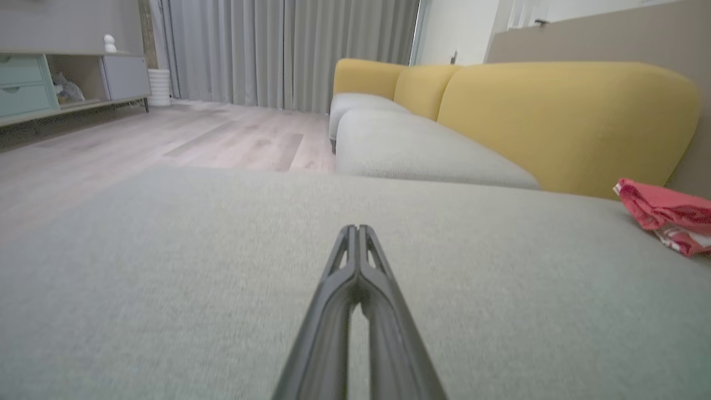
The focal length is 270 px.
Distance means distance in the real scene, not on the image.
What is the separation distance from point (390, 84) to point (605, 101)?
2.245 m

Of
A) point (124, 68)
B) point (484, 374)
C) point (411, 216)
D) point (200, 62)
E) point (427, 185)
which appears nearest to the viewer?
point (484, 374)

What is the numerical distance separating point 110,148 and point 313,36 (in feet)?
8.387

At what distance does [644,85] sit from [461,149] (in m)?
0.441

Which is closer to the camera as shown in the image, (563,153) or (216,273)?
(216,273)

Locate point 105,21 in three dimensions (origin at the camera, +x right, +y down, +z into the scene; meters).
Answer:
(-2.119, -1.613, 2.157)

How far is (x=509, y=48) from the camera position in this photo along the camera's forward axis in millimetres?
1490

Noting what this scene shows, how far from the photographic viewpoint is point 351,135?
100.3 cm

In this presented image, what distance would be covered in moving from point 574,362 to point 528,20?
206.7 centimetres

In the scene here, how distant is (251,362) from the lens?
17.2 cm

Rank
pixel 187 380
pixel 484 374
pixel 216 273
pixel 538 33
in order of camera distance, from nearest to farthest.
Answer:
pixel 187 380 → pixel 484 374 → pixel 216 273 → pixel 538 33

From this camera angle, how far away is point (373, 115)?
1.278 meters

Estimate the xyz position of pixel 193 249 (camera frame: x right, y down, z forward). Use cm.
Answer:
(-15.3, 3.6, 25.4)

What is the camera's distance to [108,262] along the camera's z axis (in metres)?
0.231

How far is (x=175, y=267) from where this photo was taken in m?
0.232

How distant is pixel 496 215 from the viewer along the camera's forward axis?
0.378 meters

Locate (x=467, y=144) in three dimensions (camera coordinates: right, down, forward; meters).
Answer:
(0.396, -0.237, 0.948)

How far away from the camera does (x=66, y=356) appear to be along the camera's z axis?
6.23 inches

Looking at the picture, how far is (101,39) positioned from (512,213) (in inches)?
128.85

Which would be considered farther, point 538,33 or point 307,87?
point 307,87

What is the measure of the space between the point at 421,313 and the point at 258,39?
3.801m

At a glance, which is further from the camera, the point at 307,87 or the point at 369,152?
the point at 307,87

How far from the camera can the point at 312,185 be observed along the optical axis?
0.418 m
